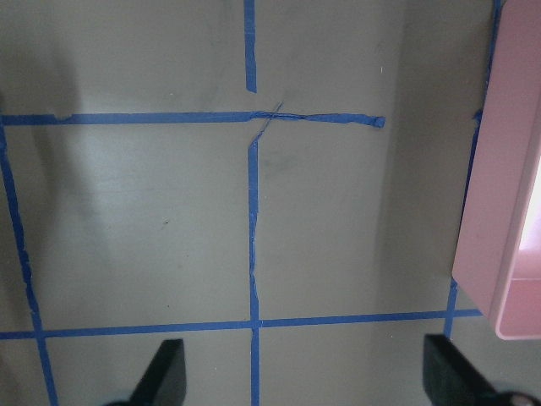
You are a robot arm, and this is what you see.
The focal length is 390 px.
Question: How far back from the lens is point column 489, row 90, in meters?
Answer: Roughly 0.392 meters

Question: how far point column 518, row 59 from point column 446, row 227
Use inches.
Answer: Roughly 7.1 inches

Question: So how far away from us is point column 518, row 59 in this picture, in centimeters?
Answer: Roughly 34.7 centimeters

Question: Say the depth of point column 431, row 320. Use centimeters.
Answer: Roughly 46.9 centimeters

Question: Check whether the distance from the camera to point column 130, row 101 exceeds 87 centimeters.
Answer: No

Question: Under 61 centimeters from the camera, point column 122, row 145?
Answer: Yes

